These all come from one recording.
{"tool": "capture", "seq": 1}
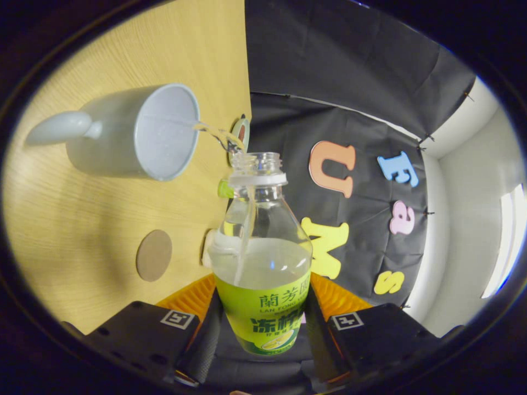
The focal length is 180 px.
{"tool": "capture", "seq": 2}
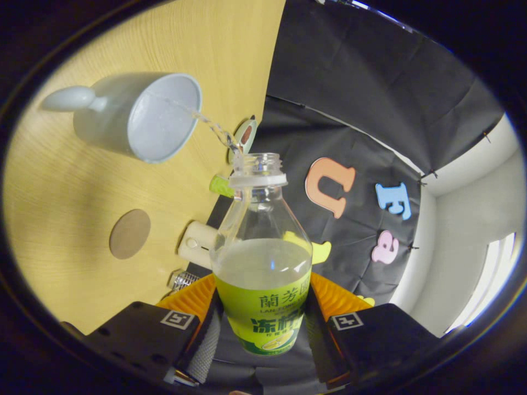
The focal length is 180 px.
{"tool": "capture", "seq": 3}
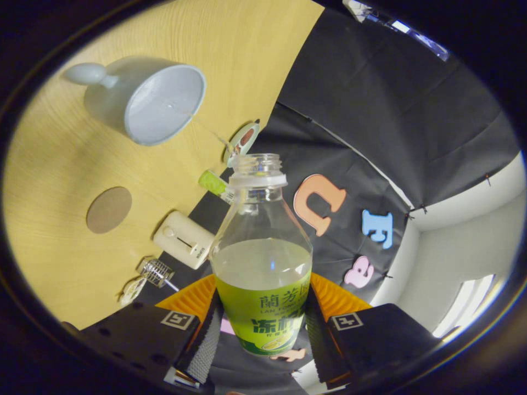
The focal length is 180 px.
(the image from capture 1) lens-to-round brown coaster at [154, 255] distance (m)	0.287
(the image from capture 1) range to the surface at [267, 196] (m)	0.096
